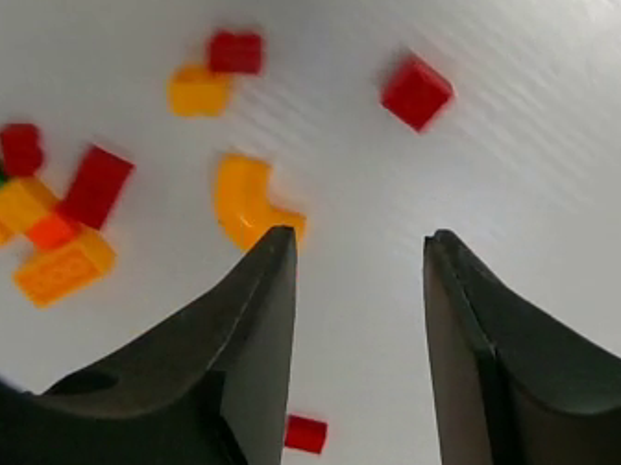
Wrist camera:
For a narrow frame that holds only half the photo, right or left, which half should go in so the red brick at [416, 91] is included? Right
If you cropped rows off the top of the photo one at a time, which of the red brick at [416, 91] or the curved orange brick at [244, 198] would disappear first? The red brick
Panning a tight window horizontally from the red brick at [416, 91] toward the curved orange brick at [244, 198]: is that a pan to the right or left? Left
